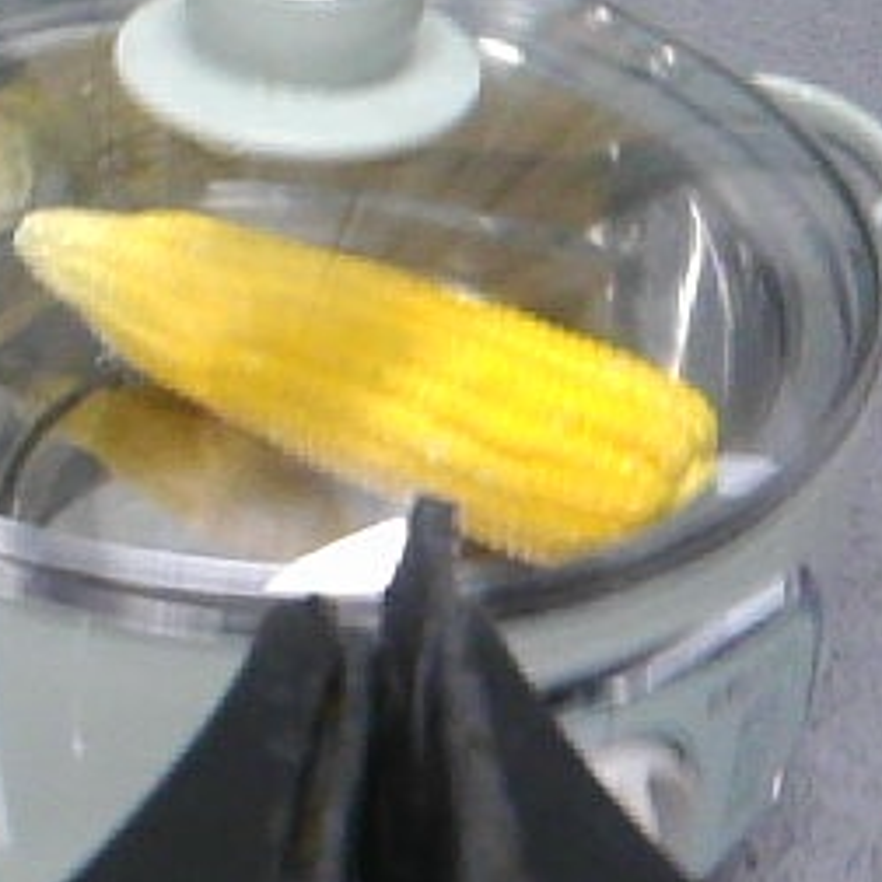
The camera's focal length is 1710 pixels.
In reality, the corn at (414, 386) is 1.6 inches wide.
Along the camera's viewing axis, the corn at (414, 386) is 12.1 inches out.
